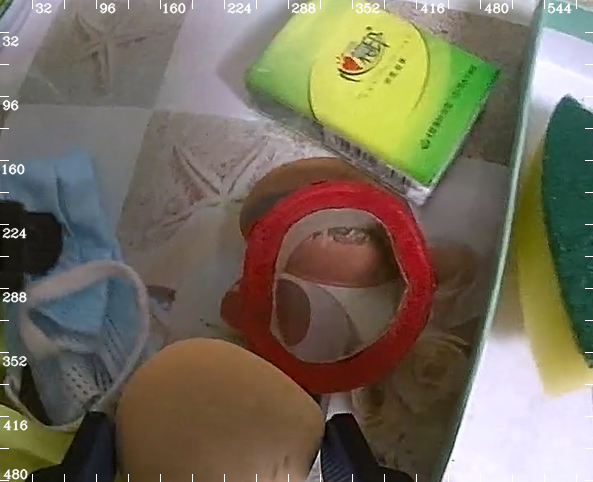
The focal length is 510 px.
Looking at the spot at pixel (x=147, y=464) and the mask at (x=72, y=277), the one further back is the mask at (x=72, y=277).
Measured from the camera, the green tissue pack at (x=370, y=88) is 5 inches away.
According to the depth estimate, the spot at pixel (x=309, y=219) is 6 inches from the camera.
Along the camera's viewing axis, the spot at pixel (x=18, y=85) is 7 inches out.
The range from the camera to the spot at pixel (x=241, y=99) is 7 inches.
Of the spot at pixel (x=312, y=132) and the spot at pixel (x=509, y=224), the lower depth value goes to the spot at pixel (x=509, y=224).
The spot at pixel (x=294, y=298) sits 6 inches from the camera.
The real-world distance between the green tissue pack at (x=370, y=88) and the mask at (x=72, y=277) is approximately 4 inches.
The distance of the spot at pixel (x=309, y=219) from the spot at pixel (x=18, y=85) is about 5 inches.
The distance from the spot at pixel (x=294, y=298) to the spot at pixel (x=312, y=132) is 2 inches.
